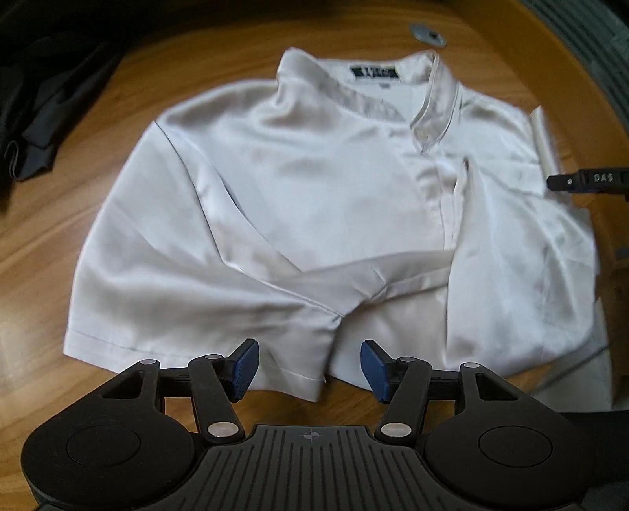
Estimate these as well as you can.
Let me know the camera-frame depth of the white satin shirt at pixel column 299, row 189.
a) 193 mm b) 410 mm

a

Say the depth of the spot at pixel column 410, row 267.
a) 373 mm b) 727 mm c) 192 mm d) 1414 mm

c

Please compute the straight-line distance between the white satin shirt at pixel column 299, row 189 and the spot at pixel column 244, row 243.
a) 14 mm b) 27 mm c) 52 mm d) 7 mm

c

